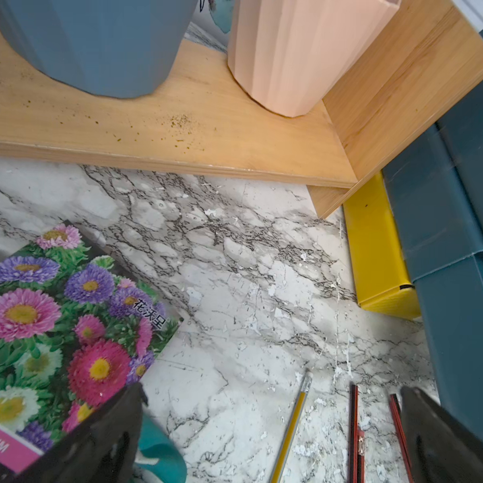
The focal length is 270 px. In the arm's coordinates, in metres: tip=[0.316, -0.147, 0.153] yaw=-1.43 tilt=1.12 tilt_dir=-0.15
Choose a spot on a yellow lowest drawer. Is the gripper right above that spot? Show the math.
Yellow lowest drawer: at (382, 282)
Where the gripper would land: (172, 418)
Gap right in the image: about 0.188 m
Gap up in the image: about 0.121 m
Image right, in the arm's axes = (cos(yaw), sin(yaw)) = (cos(-1.43), sin(-1.43)) = (0.140, -0.990)
Image up, in the arm's axes = (-sin(yaw), cos(yaw)) = (0.990, 0.140)
Move = gap right * image right + gap up * image up = 0.188 * (0.140, -0.990) + 0.121 * (0.990, 0.140) = (0.146, -0.169) m
Target = tip + move = (0.316, -0.147) + (0.146, -0.169) = (0.462, -0.316) m
Length of the move = sqrt(0.146^2 + (-0.169)^2) = 0.223 m
Lined up (within 0.02 m)? 0.223 >= 0.02, so no
